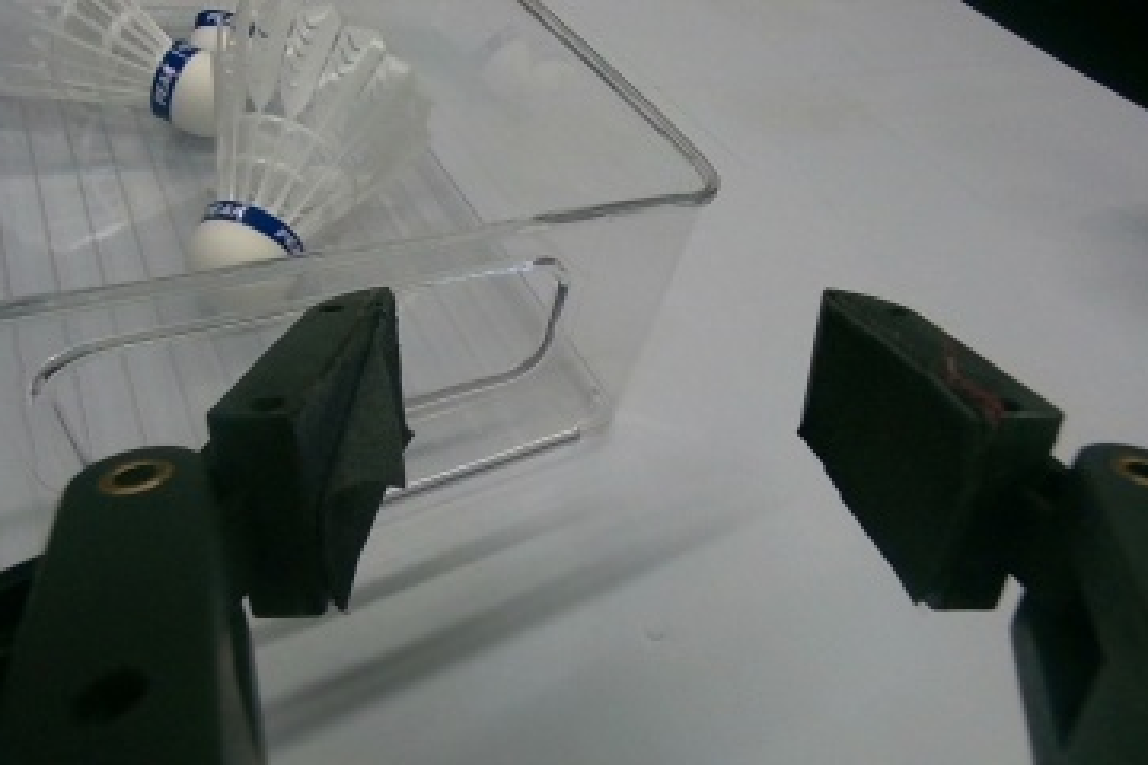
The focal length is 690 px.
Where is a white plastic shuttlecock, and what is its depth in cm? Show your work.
Location: (323, 106)
Edge pixels: (216, 128), (412, 158)
Apparent span = √((412 - 216)² + (158 - 128)²) = 198 px
Actual span ≈ 5.3 cm
Distance = focal length · actual span / apparent span = 690 · 5.3 / 198 = 18.5 cm
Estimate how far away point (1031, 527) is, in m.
0.075
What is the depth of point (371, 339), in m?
0.094
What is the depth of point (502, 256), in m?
0.116
